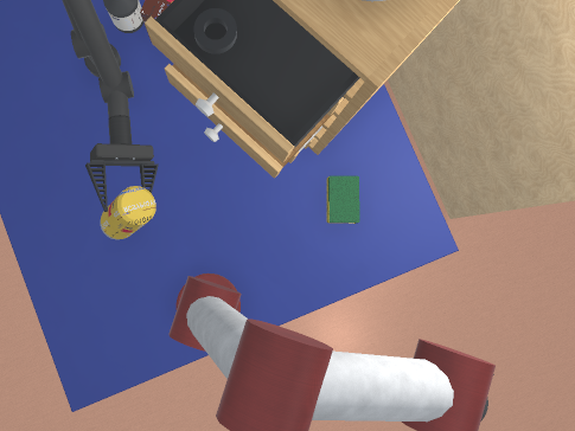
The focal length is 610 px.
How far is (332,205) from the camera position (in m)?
1.248

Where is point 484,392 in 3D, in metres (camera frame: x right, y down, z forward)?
(0.242, 0.219, 0.798)

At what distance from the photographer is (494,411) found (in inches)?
85.79

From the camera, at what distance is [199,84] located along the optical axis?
2.689ft

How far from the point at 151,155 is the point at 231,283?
302 millimetres

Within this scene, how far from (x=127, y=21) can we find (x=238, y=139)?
1.400 ft

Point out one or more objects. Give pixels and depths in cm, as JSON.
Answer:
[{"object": "bottle", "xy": [123, 7], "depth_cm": 115.0}, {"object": "jar", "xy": [128, 212], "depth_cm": 107.4}]

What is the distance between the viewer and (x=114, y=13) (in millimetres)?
1159

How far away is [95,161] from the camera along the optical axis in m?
1.134

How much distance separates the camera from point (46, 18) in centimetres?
124.8

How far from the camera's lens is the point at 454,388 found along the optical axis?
78.2 centimetres

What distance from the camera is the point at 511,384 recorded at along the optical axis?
2.190m

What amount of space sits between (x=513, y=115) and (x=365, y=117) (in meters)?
0.436

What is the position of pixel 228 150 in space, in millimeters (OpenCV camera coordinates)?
(-125, -136, 1267)

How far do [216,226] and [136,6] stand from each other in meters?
0.474
